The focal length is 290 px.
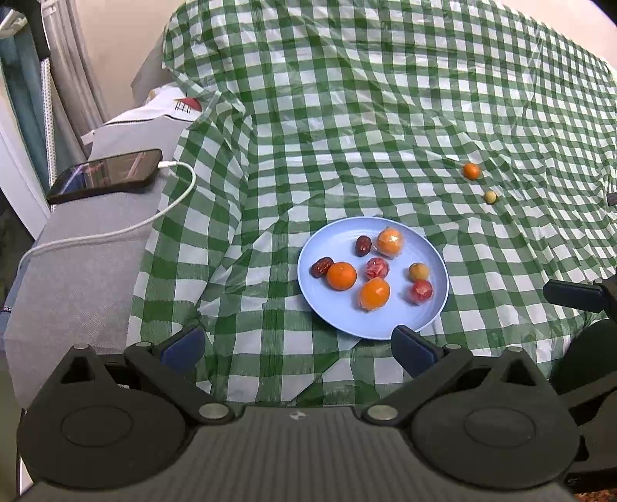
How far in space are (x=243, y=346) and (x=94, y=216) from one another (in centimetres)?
22.3

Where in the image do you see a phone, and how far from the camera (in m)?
[106, 176], 0.279 m

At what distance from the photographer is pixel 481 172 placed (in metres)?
0.516

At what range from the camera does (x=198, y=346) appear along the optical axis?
0.424ft

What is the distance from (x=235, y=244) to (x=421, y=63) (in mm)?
615

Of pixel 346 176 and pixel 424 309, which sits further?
pixel 346 176

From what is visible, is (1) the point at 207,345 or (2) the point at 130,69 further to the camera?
(2) the point at 130,69

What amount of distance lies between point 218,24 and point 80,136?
0.523 metres

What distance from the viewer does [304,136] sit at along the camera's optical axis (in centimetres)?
60.5

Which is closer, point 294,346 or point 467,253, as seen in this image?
point 294,346

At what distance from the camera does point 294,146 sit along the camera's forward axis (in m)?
0.603

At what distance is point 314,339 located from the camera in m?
0.319

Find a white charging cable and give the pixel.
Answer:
[116, 233]

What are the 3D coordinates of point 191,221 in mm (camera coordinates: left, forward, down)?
(134, 336, -44)

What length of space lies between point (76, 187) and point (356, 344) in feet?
1.269

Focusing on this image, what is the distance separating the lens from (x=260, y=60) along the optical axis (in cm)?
52.0

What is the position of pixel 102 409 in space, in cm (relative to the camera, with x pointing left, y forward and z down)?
(4.7, 4.9, 3.6)

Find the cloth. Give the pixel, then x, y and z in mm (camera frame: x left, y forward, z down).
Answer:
(347, 116), at (-109, 591, -320)

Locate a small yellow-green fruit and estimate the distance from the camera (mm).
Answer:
(491,197), 458 mm

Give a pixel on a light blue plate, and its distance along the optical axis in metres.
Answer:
[432, 317], 0.307 metres

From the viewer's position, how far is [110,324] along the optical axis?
0.189 m

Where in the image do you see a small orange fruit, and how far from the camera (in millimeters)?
(470,171), 503 millimeters

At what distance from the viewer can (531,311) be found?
0.306m
